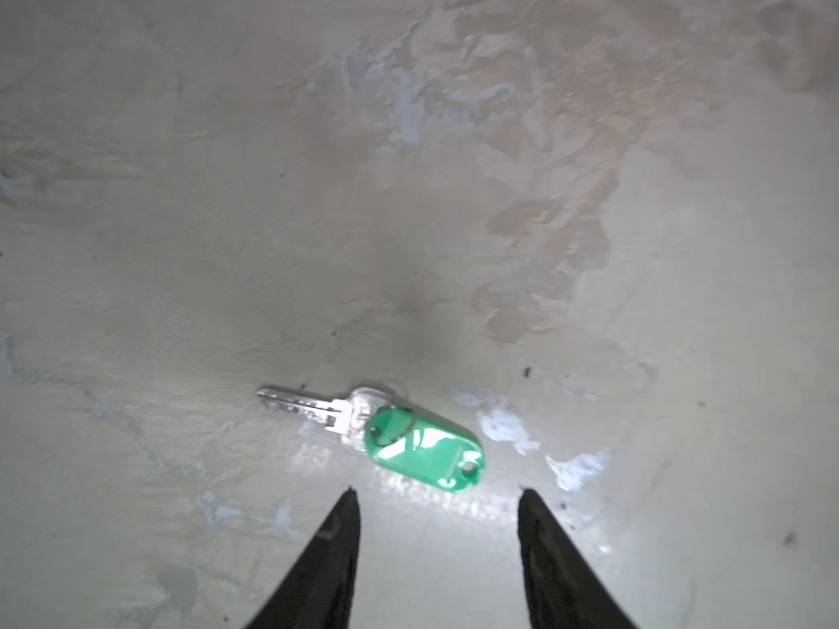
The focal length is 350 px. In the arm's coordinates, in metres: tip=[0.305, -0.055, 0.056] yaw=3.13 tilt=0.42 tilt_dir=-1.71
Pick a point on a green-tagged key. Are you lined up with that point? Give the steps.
Green-tagged key: at (417, 444)
Where the gripper would land: (428, 443)
Offset right in the image ≈ -0.004 m
Offset up in the image ≈ 0.000 m
Image right, in the arm's axes = (cos(yaw), sin(yaw)) = (cos(3.13), sin(3.13)) = (-1.000, 0.012)
Image up, in the arm's axes = (-sin(yaw), cos(yaw)) = (-0.012, -1.000)
Move = offset right × image right + offset up × image up = -0.004 × (-1.000, 0.012) + 0.000 × (-0.012, -1.000) = (0.004, 0.000) m
Target = tip + move = (0.305, -0.055) + (0.004, 0.000) = (0.309, -0.055) m
Length of the move = √(0.004² + 0.000²) = 0.004 m
Lined up (within 0.02 m)? 0.004 < 0.02, so yes
